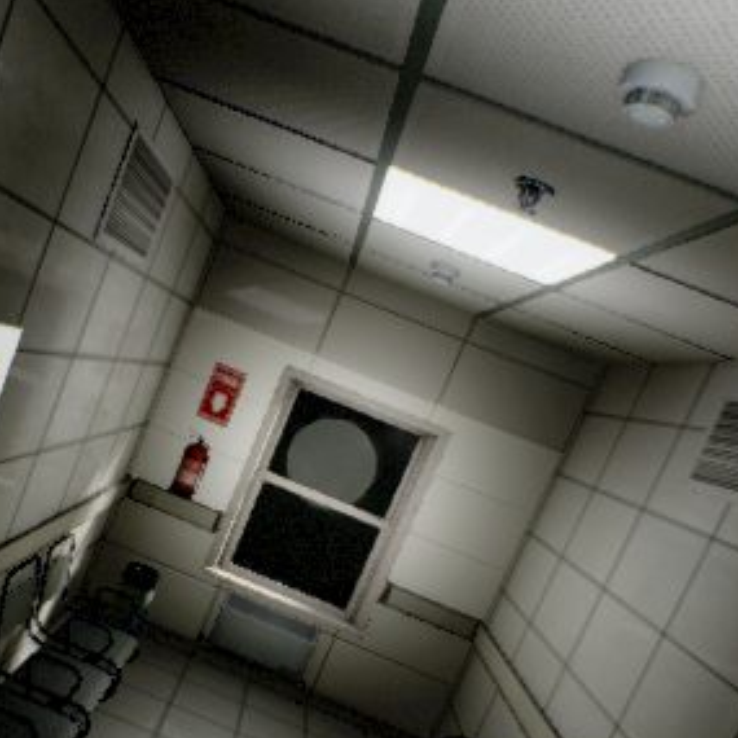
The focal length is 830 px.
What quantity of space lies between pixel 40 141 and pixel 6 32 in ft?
1.52

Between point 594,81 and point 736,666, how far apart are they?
2372mm

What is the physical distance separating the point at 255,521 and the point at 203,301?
1780 millimetres

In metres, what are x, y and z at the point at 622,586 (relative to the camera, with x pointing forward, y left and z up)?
(4.57, -1.31, -1.19)

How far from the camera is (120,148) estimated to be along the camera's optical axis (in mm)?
3354

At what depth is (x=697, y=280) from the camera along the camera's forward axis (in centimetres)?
340

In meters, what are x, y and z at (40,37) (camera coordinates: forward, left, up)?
(2.34, 0.94, 0.92)

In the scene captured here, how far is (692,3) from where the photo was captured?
1.69 m

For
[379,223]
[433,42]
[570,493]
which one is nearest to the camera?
[433,42]

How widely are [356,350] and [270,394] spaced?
2.39 feet

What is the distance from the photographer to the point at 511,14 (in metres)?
1.94

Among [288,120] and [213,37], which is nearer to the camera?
[213,37]

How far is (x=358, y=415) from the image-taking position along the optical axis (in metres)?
6.60

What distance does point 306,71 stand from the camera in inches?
107

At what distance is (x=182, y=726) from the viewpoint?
199 inches

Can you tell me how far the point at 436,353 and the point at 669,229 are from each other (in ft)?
11.7

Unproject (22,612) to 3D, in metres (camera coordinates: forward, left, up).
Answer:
(4.12, 1.88, -1.32)

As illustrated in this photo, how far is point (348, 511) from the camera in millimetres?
6523

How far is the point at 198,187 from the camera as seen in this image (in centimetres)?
499

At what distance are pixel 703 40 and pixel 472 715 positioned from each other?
5014 mm

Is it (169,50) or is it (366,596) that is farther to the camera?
(366,596)

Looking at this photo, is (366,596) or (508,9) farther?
(366,596)

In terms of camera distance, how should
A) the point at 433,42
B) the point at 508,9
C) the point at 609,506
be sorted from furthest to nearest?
the point at 609,506 → the point at 433,42 → the point at 508,9
